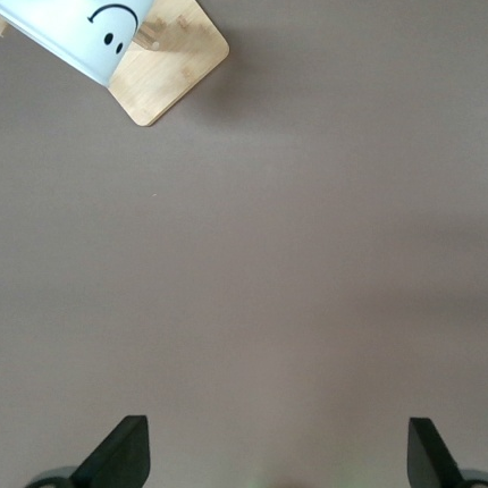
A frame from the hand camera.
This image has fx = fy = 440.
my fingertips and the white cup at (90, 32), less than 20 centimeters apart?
Nope
